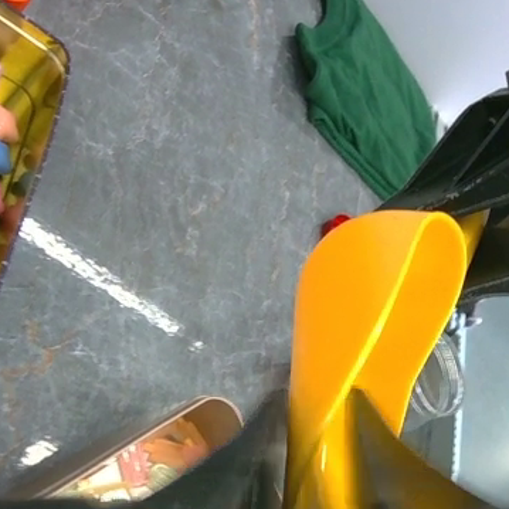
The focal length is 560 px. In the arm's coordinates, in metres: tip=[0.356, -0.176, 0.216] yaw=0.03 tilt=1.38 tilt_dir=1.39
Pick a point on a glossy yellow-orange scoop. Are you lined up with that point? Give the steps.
Glossy yellow-orange scoop: at (380, 281)
Spot straight below the gripper: (28, 484)
Offset right in the picture ~ 0.000 m
Offset up in the picture ~ 0.028 m
Picture right, in the arm's axes = (cos(yaw), sin(yaw)) = (cos(0.03), sin(0.03)) = (1.000, 0.030)
Picture up, in the arm's axes = (-sin(yaw), cos(yaw)) = (-0.030, 1.000)
Move = offset right * picture right + offset up * picture up = 0.000 * (1.000, 0.030) + 0.028 * (-0.030, 1.000) = (-0.001, 0.028) m
Goal = tip + move = (0.356, -0.176) + (-0.001, 0.028) = (0.355, -0.148) m
Length of the move = sqrt((-0.001)**2 + 0.028**2) = 0.028 m
Lined up (within 0.02 m)? 0.028 >= 0.02, so no
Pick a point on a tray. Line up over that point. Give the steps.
Tray: at (31, 56)
Spot straight below the gripper: (28, 484)
Offset right in the picture ~ -0.056 m
Offset up in the picture ~ 0.228 m
Picture right, in the arm's axes = (cos(yaw), sin(yaw)) = (cos(0.03), sin(0.03)) = (1.000, 0.030)
Picture up, in the arm's axes = (-sin(yaw), cos(yaw)) = (-0.030, 1.000)
Move = offset right * picture right + offset up * picture up = -0.056 * (1.000, 0.030) + 0.228 * (-0.030, 1.000) = (-0.063, 0.226) m
Goal = tip + move = (0.356, -0.176) + (-0.063, 0.226) = (0.293, 0.050) m
Length of the move = sqrt((-0.063)**2 + 0.226**2) = 0.235 m
Already lined up (within 0.02 m)? 0.235 >= 0.02, so no
